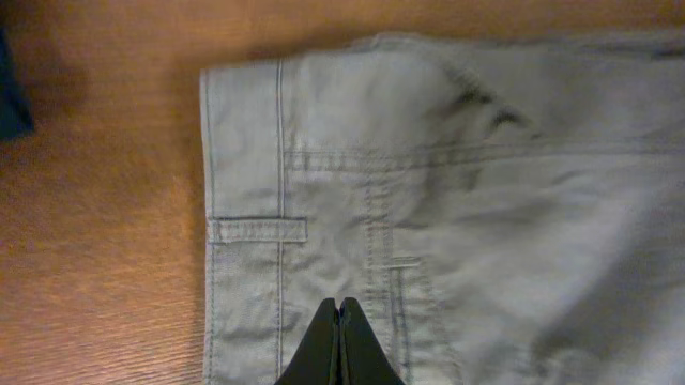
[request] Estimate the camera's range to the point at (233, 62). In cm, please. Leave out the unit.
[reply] 20.3
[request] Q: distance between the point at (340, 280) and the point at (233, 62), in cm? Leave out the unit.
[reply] 14.1
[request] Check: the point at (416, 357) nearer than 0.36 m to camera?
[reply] Yes.
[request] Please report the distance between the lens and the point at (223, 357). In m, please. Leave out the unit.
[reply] 0.186
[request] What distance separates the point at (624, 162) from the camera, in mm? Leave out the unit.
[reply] 216
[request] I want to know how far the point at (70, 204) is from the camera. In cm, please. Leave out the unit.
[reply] 18.8
